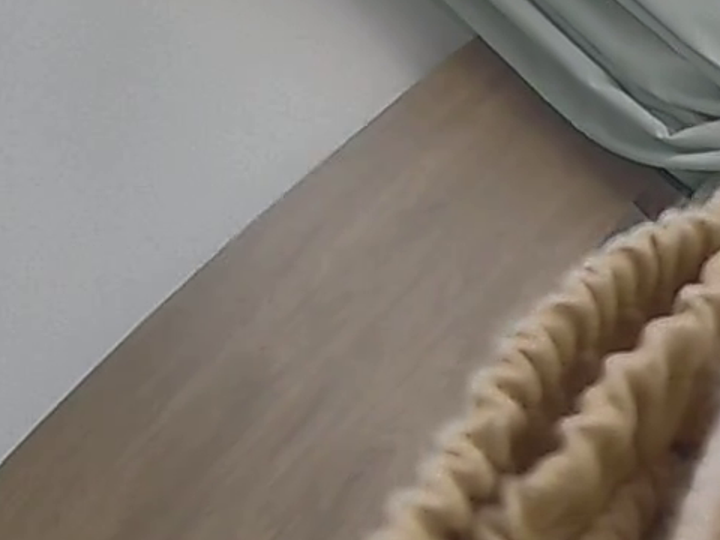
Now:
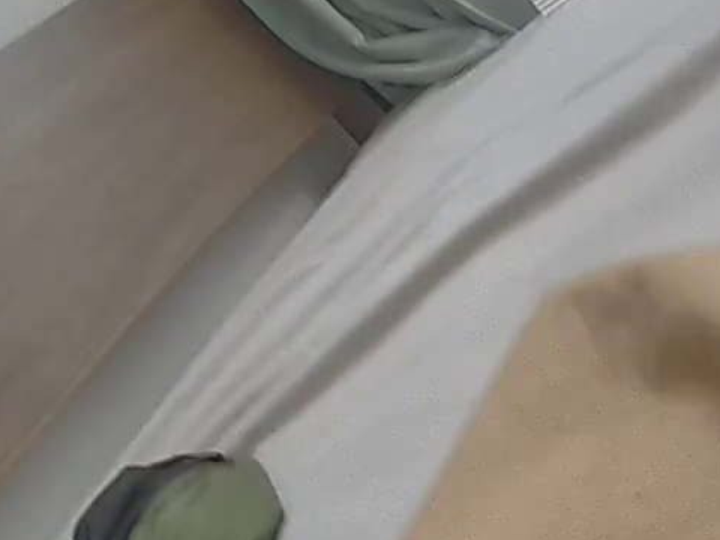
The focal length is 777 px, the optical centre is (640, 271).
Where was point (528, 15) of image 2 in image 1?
out of view
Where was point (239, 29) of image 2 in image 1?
[541, 123]
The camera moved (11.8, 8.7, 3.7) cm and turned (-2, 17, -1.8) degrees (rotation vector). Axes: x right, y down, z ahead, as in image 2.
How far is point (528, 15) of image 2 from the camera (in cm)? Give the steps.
Match in image 1: out of view, so can't triangulate
Depth ≈ 121.6 cm
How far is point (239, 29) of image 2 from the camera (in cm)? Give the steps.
Match in image 1: (541, 123)
Lens distortion: too large to triangulate
Depth ≈ 113.2 cm
